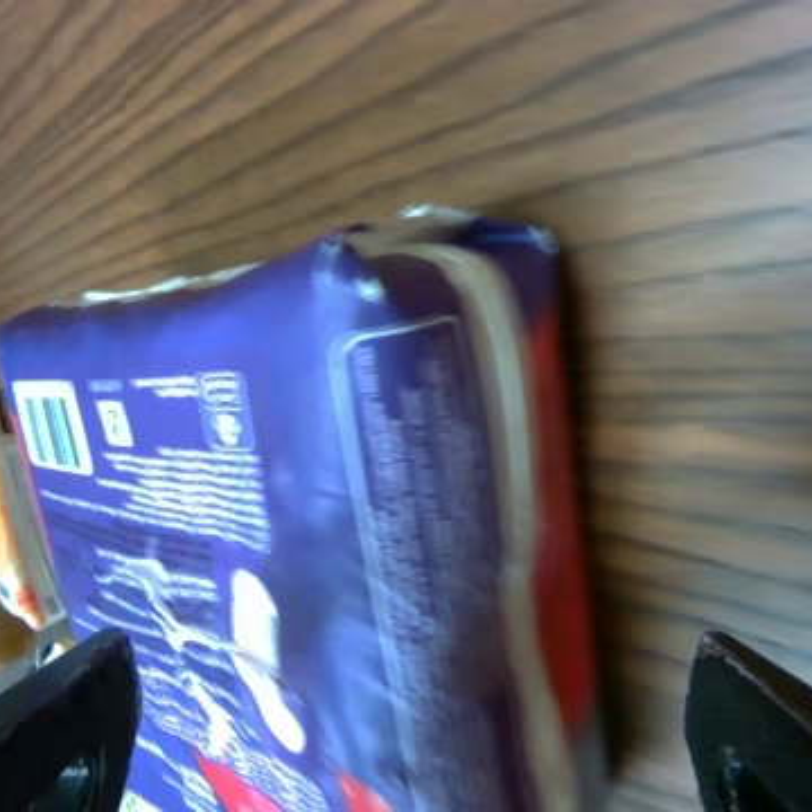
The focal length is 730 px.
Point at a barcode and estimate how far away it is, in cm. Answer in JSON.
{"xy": [46, 404], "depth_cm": 14.5}
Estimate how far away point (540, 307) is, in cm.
11.3
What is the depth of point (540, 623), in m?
0.112
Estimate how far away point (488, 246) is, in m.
0.111
